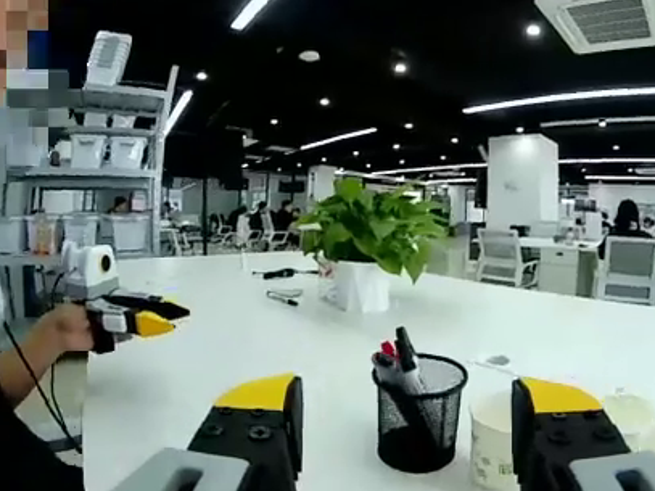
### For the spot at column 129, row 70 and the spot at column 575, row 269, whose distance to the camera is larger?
the spot at column 129, row 70

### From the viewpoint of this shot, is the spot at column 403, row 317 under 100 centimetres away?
yes

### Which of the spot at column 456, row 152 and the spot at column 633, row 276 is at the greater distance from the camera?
the spot at column 456, row 152

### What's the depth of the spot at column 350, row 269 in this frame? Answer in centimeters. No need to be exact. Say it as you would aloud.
eighty-one centimetres

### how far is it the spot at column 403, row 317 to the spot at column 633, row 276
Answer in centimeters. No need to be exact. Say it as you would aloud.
two hundred twenty-eight centimetres

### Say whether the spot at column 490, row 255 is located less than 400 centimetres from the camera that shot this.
yes

